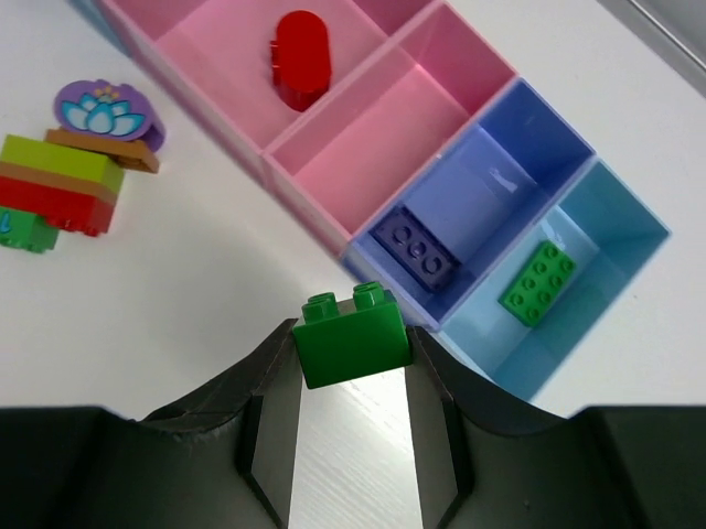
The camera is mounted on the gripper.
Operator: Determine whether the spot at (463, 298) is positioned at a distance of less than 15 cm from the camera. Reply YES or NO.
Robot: NO
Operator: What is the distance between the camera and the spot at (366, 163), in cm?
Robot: 33.9 cm
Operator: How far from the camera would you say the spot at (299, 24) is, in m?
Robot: 0.311 m
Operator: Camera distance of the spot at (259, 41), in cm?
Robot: 34.0 cm
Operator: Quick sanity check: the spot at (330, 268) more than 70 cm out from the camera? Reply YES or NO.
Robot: NO
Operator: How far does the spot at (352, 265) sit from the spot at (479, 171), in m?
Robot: 0.135 m
